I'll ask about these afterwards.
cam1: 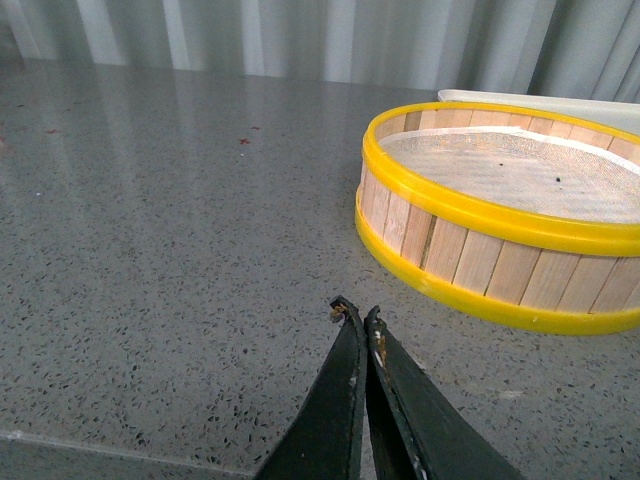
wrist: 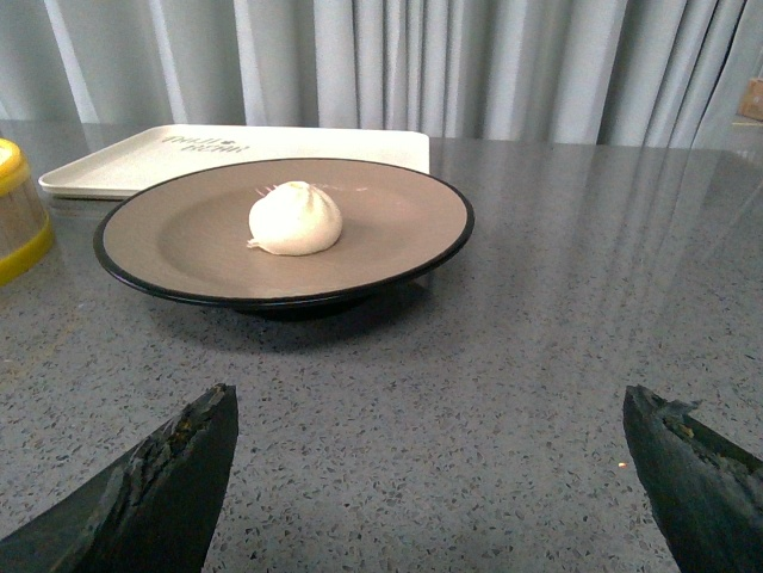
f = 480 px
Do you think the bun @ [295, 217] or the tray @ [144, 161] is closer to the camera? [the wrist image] the bun
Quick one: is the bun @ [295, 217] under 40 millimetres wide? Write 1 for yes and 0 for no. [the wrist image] 0
